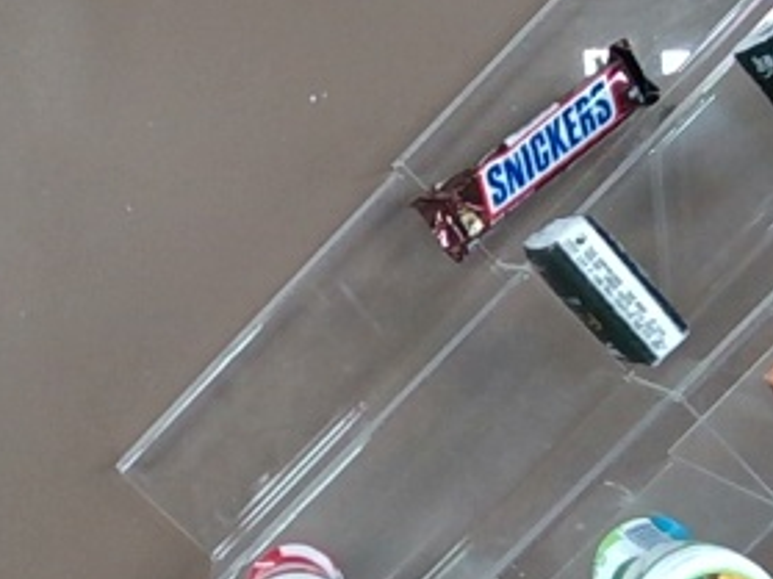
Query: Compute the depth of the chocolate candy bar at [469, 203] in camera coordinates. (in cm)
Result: 51.9 cm
